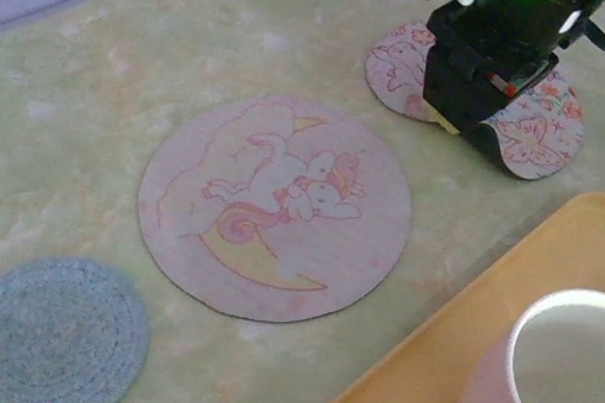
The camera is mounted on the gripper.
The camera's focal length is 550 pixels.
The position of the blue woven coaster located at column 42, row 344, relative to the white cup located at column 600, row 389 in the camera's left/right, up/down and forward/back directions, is 11 inches to the left, 1 inch up and 1 inch forward.
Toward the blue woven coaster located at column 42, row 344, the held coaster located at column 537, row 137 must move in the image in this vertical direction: down.
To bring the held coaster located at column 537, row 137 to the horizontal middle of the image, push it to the left.
